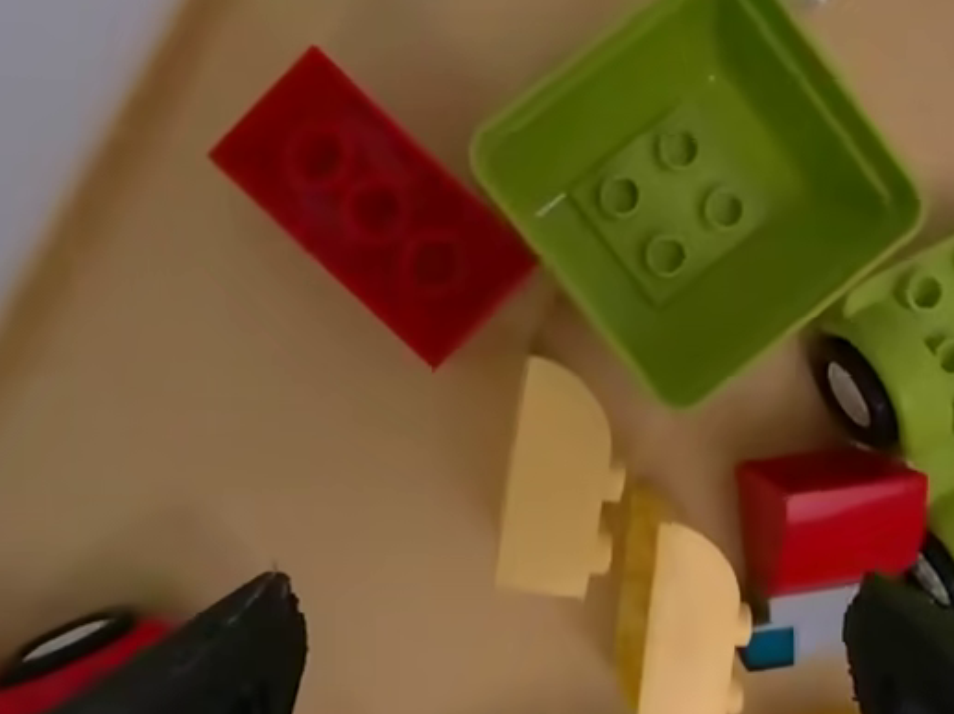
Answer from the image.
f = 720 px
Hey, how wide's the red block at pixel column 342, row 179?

1.3 inches

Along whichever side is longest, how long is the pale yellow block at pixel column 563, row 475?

1.8 inches

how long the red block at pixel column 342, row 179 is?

2.6 inches

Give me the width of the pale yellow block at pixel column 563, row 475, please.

1.0 inches

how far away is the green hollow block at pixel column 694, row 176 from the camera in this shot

6.3 inches

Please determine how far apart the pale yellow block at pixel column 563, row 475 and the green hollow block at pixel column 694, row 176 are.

2.8 inches

